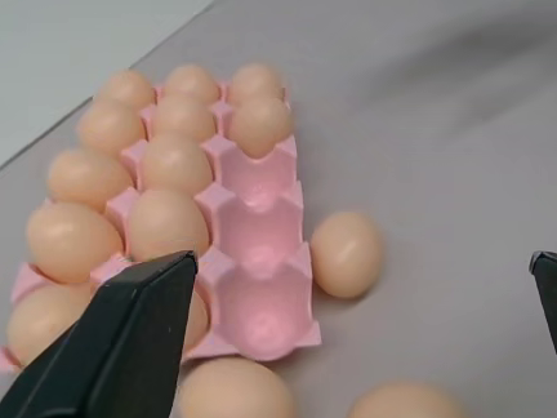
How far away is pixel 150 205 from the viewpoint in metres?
0.245

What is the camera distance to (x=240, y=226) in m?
0.272

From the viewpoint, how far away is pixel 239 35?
50.4 centimetres

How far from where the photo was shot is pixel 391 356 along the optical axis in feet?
0.755

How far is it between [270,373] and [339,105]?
10.07 inches

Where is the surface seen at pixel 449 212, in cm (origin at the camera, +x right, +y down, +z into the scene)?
(10.5, 0.2, 30.5)

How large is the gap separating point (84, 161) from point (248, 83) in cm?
12.4

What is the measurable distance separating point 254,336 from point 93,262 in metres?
0.083

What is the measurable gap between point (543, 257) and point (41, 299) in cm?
19.2

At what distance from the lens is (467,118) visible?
15.17 inches

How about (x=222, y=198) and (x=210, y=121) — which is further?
(x=210, y=121)

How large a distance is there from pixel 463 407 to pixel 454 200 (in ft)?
0.468

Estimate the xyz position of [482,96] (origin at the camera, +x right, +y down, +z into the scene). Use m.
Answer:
(0.168, -0.093, 0.410)

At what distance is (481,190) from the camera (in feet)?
1.053

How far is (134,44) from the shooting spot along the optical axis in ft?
1.612

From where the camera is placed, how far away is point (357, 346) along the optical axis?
0.235 meters

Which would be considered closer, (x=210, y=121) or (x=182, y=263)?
(x=182, y=263)

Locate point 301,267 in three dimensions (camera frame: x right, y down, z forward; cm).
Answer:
(1.1, 2.8, 23.4)

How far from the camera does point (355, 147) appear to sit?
358 mm

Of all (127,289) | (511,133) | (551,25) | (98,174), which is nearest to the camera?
(127,289)

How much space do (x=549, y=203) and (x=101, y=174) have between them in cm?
27.0

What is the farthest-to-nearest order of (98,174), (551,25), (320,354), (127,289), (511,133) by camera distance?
(551,25), (511,133), (98,174), (320,354), (127,289)

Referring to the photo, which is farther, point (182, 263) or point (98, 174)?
point (98, 174)
